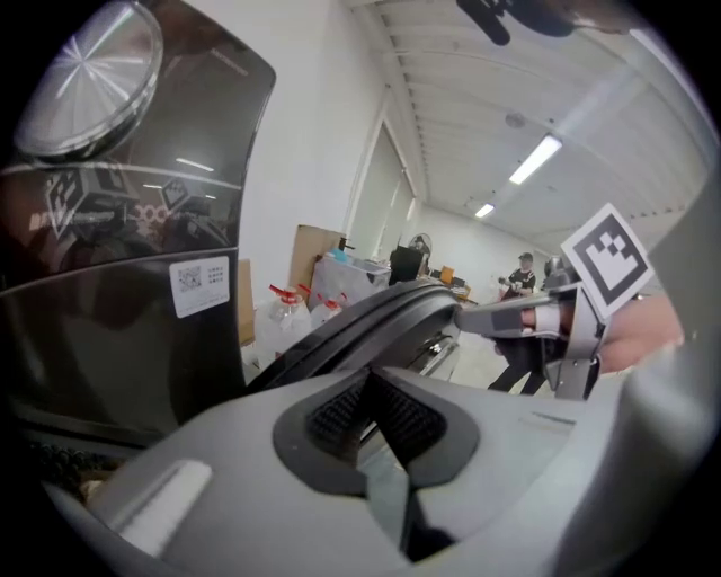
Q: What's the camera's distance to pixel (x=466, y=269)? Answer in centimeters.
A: About 447.2 cm
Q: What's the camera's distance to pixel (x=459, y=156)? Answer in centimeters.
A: About 210.7 cm
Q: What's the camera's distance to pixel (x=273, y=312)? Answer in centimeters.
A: About 67.9 cm
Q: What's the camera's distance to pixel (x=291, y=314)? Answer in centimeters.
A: About 69.0 cm
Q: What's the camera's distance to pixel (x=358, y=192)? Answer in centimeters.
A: About 146.0 cm
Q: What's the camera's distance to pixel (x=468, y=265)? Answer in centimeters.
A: About 444.3 cm
